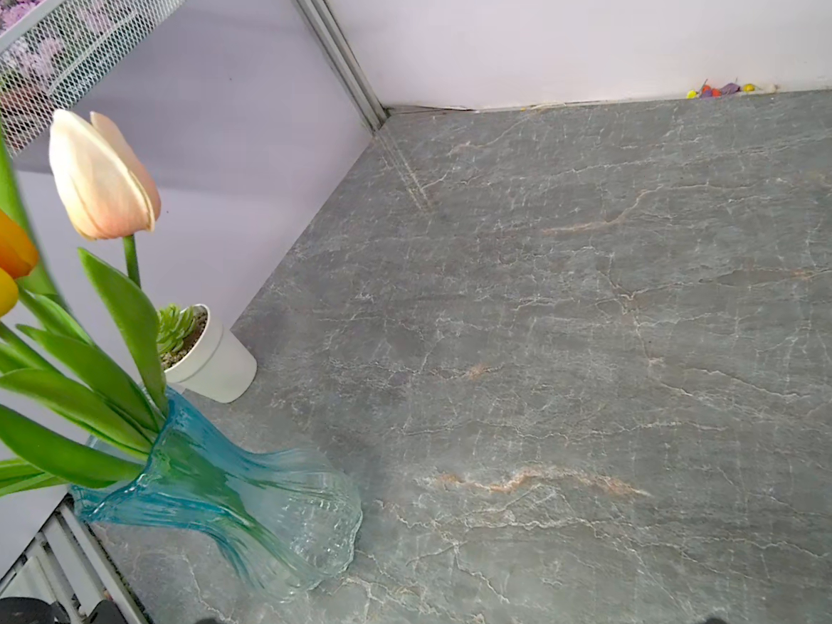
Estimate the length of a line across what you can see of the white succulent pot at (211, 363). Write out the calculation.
Actual size ≈ 7.9 cm
Edge pixels: (192, 348), (247, 389)
Apparent size = √((247 − 192)² + (389 − 348)²) = 69 px
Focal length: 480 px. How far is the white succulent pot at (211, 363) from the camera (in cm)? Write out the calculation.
Distance = focal length × actual size / apparent size = 480 × 7.9 / 69 = 55.0 cm
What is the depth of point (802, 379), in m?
0.330
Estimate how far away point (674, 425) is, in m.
0.351
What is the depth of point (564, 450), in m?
0.377
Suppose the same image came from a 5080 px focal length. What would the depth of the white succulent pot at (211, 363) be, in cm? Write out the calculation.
Distance = focal length × actual size / apparent size = 5080 × 7.9 / 69 = 581.6 cm
